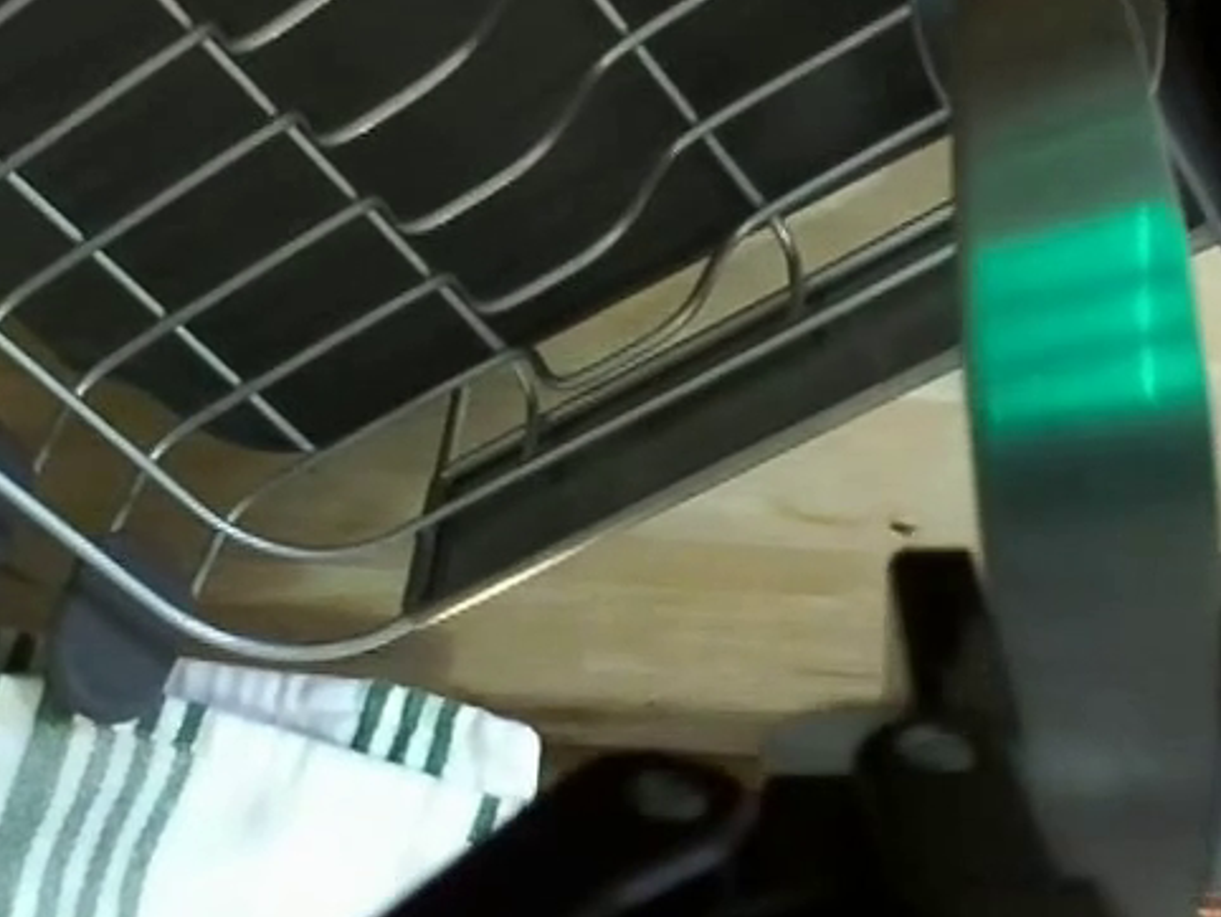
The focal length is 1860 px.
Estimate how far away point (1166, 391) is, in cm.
15.1
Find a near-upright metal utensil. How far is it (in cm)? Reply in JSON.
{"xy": [1075, 246], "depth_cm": 15.4}
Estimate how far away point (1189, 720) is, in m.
0.152
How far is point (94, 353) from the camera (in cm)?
53.3
